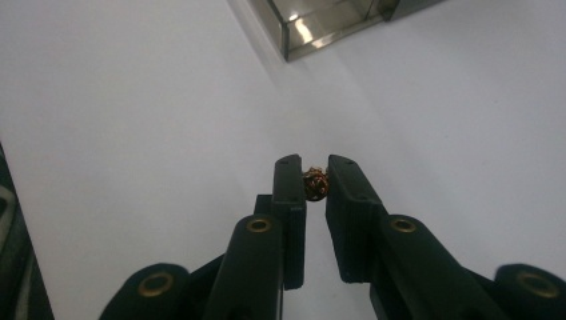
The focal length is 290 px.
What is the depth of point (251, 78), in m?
0.188
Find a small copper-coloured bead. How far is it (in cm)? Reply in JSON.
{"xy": [315, 179], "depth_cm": 9.4}
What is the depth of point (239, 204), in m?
0.163
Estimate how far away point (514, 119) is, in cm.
19.3
